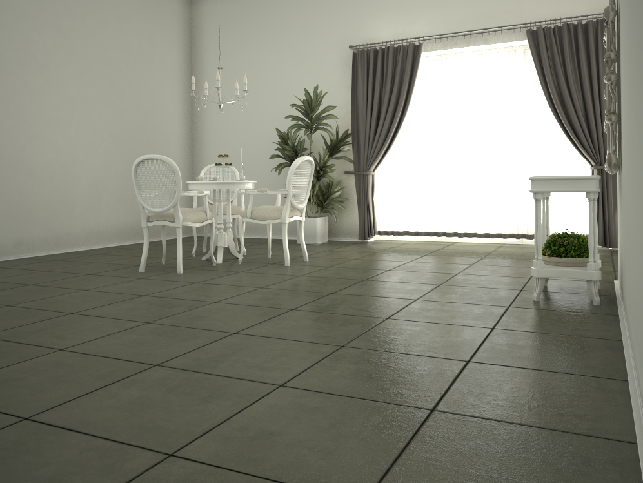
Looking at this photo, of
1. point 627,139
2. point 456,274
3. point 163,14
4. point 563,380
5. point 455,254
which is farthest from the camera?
point 163,14

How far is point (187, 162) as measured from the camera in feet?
29.4

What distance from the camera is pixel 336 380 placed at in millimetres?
2277

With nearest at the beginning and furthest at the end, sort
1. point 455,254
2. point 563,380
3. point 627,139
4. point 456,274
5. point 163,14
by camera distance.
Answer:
1. point 563,380
2. point 627,139
3. point 456,274
4. point 455,254
5. point 163,14

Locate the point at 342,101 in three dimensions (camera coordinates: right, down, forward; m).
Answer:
(0.30, -1.95, 7.83)

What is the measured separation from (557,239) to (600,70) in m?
3.36

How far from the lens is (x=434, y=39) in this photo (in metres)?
7.13

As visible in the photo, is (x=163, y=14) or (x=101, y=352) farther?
(x=163, y=14)

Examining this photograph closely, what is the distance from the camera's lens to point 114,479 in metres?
1.55

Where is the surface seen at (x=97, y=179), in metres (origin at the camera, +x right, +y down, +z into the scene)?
(-2.92, -0.80, 7.38)

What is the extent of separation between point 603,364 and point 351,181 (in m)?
5.67

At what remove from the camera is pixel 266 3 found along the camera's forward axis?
27.0 ft

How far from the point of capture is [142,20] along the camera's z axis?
7919 millimetres

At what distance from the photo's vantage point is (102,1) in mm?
7267

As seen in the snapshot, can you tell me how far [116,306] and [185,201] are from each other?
17.7ft

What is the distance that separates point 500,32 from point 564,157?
172cm

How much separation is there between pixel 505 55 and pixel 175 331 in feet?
18.0

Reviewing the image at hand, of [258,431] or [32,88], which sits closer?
[258,431]

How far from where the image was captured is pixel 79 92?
277 inches

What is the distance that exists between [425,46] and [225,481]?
21.8 feet

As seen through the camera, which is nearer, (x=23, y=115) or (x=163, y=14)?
(x=23, y=115)

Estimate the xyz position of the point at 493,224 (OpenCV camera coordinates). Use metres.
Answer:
(2.10, -0.21, 7.00)

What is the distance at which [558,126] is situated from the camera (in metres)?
6.64
